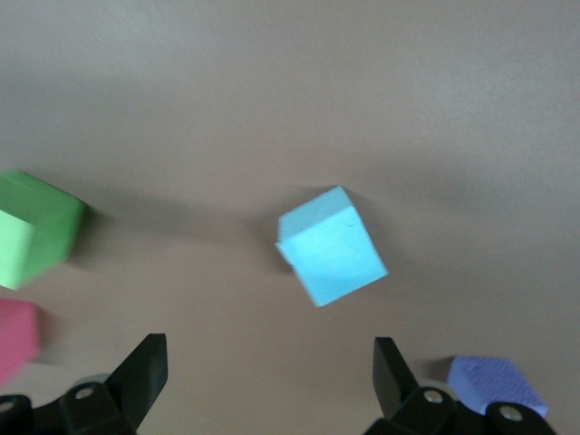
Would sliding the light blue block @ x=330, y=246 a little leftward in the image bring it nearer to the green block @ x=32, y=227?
yes

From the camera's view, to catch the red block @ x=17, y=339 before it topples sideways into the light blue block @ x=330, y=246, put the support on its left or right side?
right

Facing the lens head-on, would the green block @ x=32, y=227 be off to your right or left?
right

